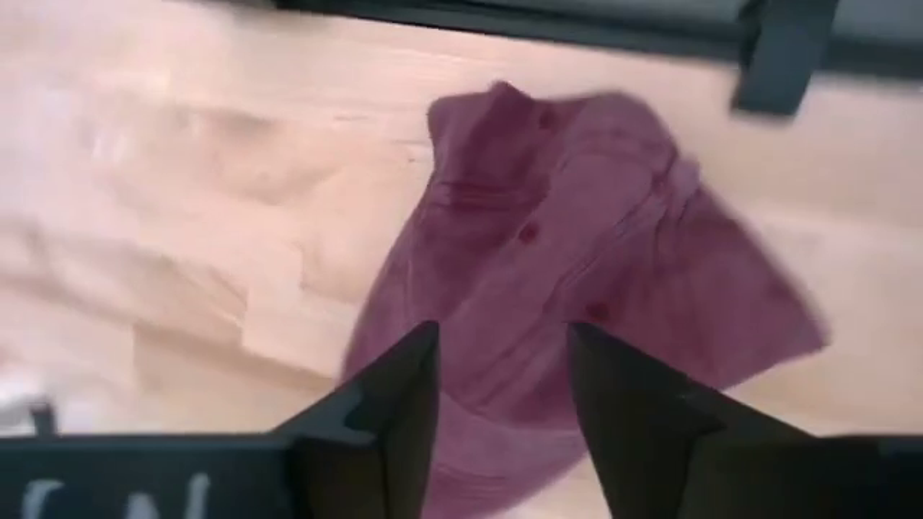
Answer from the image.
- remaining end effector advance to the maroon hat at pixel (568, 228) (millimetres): 90
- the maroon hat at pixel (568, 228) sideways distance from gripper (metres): right 0.032
